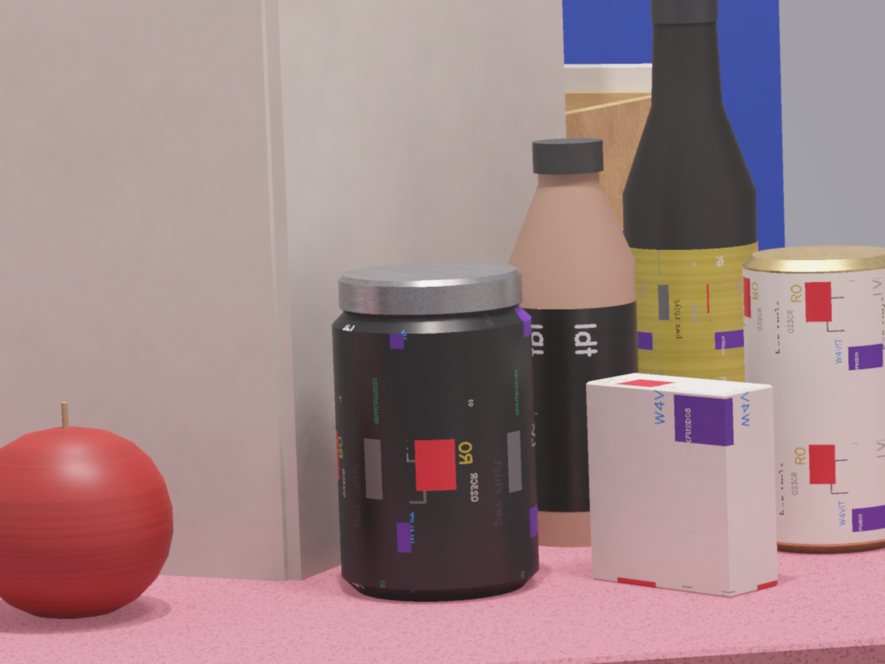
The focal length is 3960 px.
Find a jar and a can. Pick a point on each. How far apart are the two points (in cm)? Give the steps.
Jar: pixel (435, 431), depth ≈ 155.0 cm
Can: pixel (821, 390), depth ≈ 162.5 cm
Difference in the image plane ≈ 15.9 cm
Depth difference = 162.5 - 155.0 = 7.5 cm
Straight-line distance = √(difference in the image plane² + depth difference²) = √(15.9² + 7.5²) = 17.6 cm
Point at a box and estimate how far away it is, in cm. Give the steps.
Position in the image: (682, 484)
Edges: (679, 377), (684, 591)
Span in the image = √((684 - 679)² + (591 - 377)²) = 214 px
True span ≈ 8.5 cm
Depth = focal length · true span / span in the image = 3960 · 8.5 / 214 = 157.3 cm
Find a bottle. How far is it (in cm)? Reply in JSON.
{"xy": [572, 322], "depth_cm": 166.2}
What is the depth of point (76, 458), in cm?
152.7
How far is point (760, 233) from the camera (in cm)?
381.1
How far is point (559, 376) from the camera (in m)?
1.67
